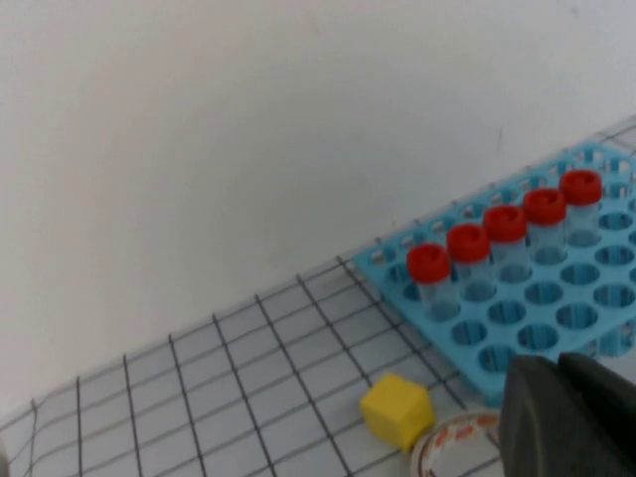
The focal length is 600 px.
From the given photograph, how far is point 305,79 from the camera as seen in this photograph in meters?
0.57

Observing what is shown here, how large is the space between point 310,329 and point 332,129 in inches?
7.93

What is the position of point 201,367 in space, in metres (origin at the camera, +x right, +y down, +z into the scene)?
(-0.117, 0.121, 0.604)

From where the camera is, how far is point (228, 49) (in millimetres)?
533

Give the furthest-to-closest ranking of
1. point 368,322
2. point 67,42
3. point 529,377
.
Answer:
point 368,322 → point 67,42 → point 529,377

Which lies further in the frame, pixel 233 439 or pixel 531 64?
pixel 531 64

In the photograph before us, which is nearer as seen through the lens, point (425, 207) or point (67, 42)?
point (67, 42)

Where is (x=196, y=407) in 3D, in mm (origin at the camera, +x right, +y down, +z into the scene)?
(-112, 148, 554)

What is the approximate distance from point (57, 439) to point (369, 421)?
31.0 centimetres

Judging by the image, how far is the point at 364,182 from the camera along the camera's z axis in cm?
64.8

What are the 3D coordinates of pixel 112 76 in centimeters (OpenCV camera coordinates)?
(-17.3, -14.3, 51.3)

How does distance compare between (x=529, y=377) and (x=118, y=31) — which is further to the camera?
(x=118, y=31)

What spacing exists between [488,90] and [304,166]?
0.22m

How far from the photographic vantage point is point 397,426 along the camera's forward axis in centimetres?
42.7

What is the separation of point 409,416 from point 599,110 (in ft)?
1.59

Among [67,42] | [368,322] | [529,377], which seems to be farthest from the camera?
[368,322]

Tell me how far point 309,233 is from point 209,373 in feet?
0.59

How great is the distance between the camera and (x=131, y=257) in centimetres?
60.0

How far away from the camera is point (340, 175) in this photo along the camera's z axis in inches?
24.96

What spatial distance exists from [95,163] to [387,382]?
0.32m

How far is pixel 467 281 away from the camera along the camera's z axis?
1.605ft

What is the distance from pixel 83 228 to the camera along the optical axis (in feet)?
1.86

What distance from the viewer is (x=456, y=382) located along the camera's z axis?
1.609 feet
